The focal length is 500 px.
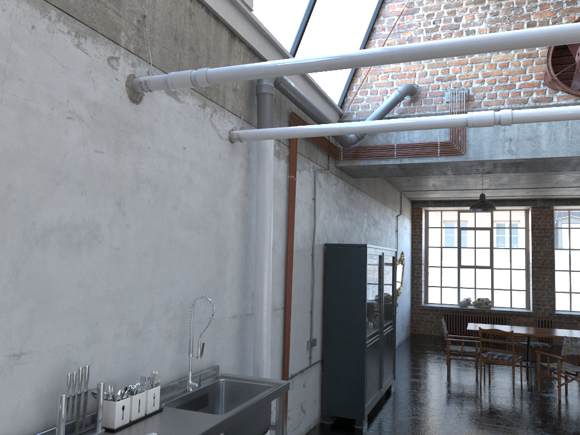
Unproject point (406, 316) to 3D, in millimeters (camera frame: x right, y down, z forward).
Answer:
(3204, 2721, 13828)

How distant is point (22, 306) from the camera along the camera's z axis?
2.33 meters

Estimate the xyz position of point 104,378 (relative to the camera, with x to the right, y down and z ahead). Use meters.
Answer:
(-1.04, 0.91, 2.82)

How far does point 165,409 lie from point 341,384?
12.4ft

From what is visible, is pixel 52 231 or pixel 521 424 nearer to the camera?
pixel 52 231

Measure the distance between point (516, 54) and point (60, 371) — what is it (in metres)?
6.46

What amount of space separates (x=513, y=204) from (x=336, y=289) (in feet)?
30.8

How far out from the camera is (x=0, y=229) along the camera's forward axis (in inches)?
87.3

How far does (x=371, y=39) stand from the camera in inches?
288

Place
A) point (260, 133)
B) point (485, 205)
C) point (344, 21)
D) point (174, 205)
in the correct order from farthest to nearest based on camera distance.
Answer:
point (485, 205) > point (344, 21) > point (260, 133) > point (174, 205)

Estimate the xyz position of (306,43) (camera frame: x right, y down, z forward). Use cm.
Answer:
(19, -200, 579)

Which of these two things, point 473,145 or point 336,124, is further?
point 473,145

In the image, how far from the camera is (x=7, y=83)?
7.39 feet

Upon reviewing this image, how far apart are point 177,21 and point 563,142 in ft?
16.3

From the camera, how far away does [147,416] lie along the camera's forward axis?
287cm

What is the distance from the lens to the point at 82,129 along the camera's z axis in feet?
8.79

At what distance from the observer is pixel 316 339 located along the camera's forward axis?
641 cm

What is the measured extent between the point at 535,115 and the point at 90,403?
3239 millimetres

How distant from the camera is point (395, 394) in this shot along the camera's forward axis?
7.89 metres

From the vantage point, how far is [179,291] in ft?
11.5

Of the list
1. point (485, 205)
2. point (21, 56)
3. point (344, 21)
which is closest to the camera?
point (21, 56)

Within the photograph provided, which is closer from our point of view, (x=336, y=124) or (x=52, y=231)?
(x=52, y=231)

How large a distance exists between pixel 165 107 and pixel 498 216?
13.5 metres
